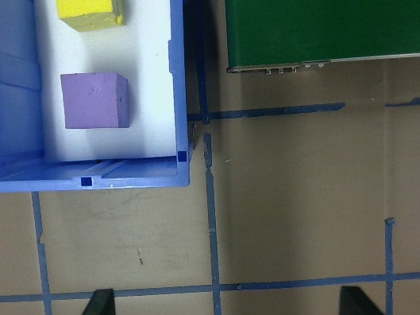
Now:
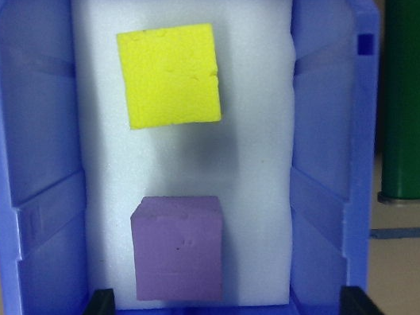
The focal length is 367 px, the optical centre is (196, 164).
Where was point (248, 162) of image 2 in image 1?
[146, 56]
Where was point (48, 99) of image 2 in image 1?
[10, 4]
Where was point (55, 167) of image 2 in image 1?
[15, 46]
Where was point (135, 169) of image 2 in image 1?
[72, 63]
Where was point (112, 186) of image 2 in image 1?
[58, 75]
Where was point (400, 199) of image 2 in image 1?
[238, 65]
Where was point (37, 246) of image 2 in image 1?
[1, 81]
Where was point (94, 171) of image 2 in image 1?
[46, 65]
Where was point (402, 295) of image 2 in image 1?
[268, 158]
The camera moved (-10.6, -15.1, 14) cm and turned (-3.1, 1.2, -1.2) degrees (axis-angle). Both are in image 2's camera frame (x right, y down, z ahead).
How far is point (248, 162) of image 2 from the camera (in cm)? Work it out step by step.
Same point in image 1: (146, 56)
Lens distortion: small
Corrected for the turn = (146, 56) rotated by (3.1, -1.2, 1.2) degrees = (140, 33)
Parallax in y = 33 - 162 = -129 px
Pixels from centre = 33 - 164 = -131 px
Depth = (focal length * move down - pixels from centre * move ahead) / parallax = (367 * (-15.1) - (-131) * 14) / (-129) = (-5541.7 - (-1834)) / (-129) = -3707.7 / (-129) = 28.7 cm
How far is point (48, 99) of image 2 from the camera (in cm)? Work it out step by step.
Same point in image 1: (10, 4)
Lens distortion: small
Corrected for the turn = (10, 4) rotated by (3.1, -1.2, 1.2) degrees = (-1, -26)
Parallax in y = -26 - 99 = -125 px
Pixels from centre = -26 - 164 = -190 px
Depth = (focal length * move down - pixels from centre * move ahead) / parallax = (367 * (-15.1) - (-190) * 14) / (-125) = (-5541.7 - (-2660)) / (-125) = -2881.7 / (-125) = 23.1 cm
